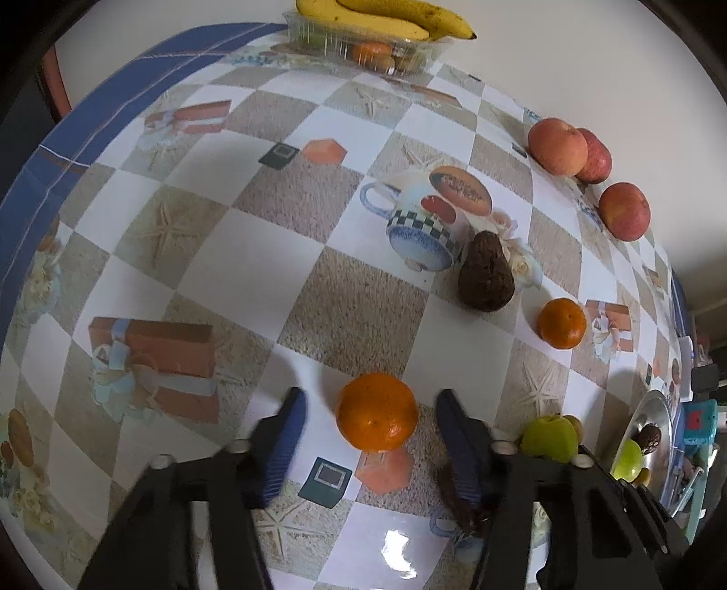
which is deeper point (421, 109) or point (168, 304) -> Point (421, 109)
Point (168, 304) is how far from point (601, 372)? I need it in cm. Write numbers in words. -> Thirty-three centimetres
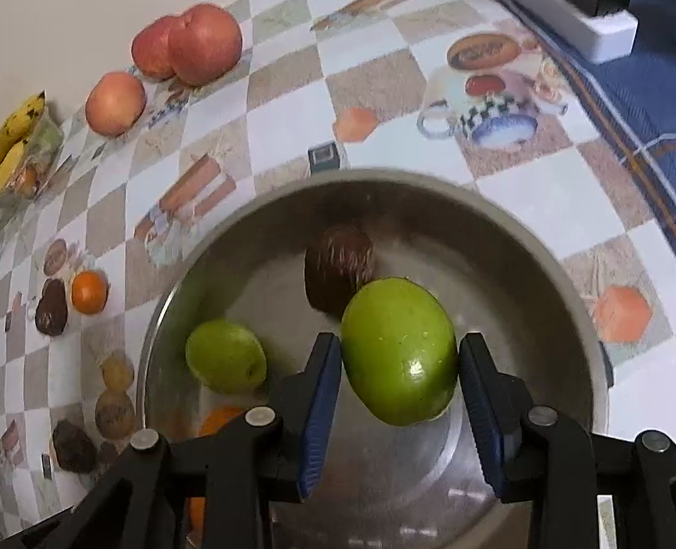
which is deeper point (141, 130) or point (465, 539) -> Point (141, 130)
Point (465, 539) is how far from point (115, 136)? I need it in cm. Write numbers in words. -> Forty-seven centimetres
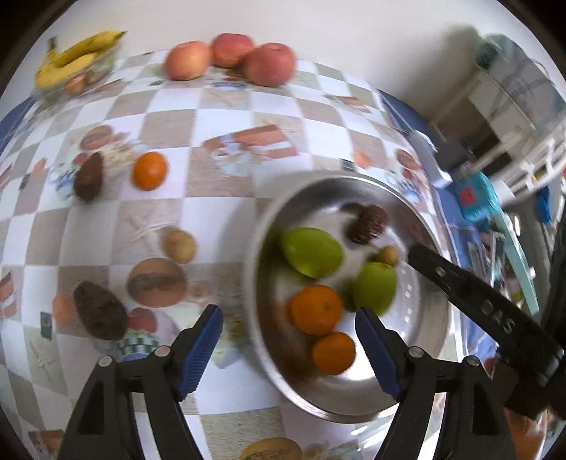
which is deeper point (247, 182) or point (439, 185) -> Point (439, 185)
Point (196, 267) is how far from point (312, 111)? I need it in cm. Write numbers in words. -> Twenty-five centimetres
